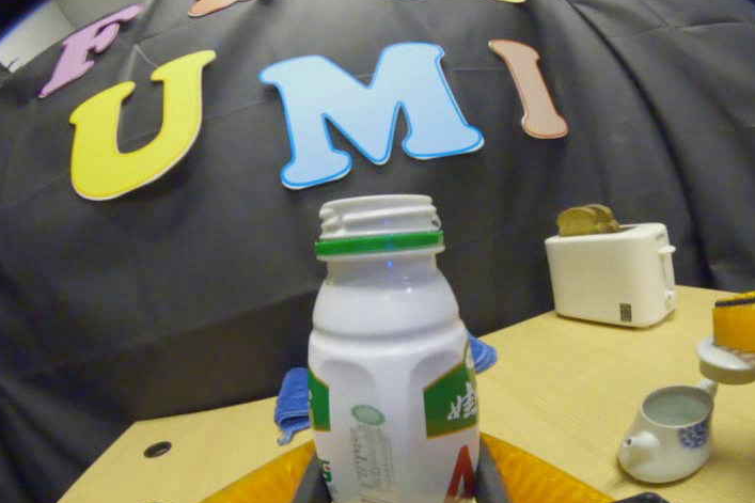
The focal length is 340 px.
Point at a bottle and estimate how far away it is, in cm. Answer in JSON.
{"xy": [390, 361], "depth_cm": 8.6}
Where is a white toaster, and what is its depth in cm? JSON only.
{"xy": [613, 286], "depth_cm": 48.4}
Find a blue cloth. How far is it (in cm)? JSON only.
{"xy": [291, 406], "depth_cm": 45.2}
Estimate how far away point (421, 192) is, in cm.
58.4
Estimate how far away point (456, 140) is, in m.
0.578
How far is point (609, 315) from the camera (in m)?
0.509
